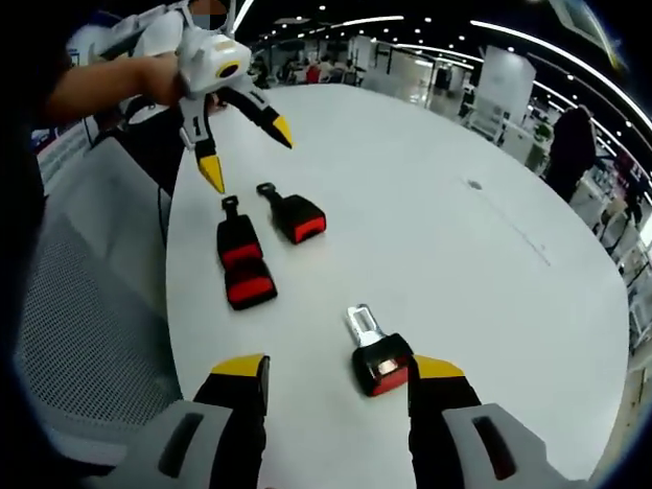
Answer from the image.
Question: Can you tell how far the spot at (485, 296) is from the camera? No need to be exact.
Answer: 23 cm.

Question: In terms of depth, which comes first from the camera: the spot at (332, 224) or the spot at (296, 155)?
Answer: The spot at (332, 224).

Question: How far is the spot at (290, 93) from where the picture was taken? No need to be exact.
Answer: 110 cm.

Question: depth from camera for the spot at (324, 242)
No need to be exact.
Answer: 29 cm.

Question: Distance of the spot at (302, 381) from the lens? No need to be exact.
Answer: 17 cm.

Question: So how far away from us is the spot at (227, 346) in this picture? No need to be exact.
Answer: 19 cm.

